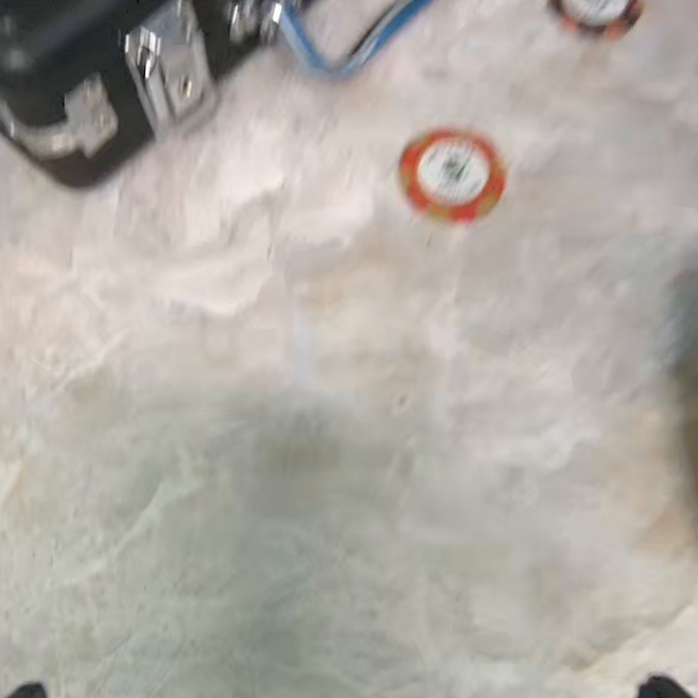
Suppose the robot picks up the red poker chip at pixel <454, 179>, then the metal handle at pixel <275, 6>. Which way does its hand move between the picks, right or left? Left.
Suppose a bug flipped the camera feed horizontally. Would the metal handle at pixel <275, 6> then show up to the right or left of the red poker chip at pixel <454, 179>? Right.
